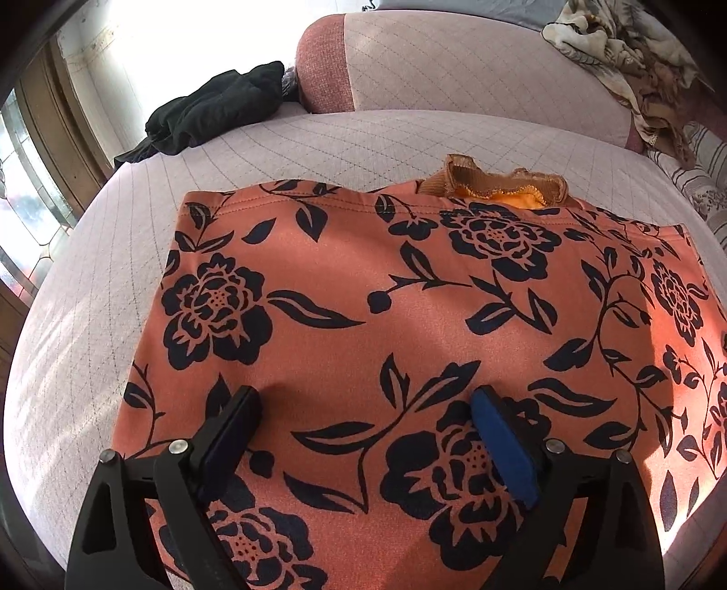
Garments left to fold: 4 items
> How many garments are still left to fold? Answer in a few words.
4 items
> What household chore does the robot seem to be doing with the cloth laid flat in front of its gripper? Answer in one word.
Folding
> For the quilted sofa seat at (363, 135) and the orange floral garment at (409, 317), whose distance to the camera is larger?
quilted sofa seat
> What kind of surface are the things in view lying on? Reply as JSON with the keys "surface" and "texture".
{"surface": "padded seat", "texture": "quilted"}
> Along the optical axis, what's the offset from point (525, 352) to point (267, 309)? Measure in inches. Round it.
1
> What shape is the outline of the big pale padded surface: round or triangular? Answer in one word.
Round
